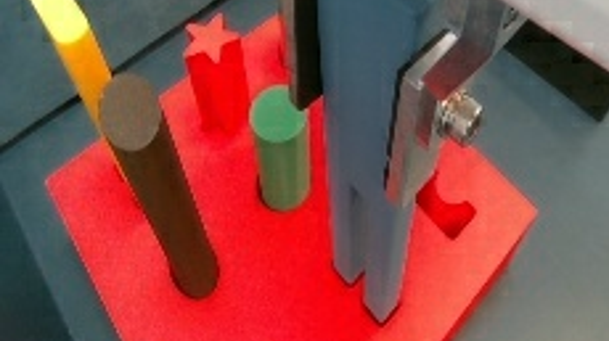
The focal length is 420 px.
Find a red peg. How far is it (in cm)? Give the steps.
Location: (215, 62)
Opposite edges: (191, 83), (245, 68)
Apparent size = sqrt((245 - 191)^2 + (83 - 68)^2) = 56 px
Actual size ≈ 3.5 cm
Depth = focal length * actual size / apparent size = 420 * 3.5 / 56 = 26.2 cm
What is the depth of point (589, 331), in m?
0.283
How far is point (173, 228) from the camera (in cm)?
19.3
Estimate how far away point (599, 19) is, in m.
0.063
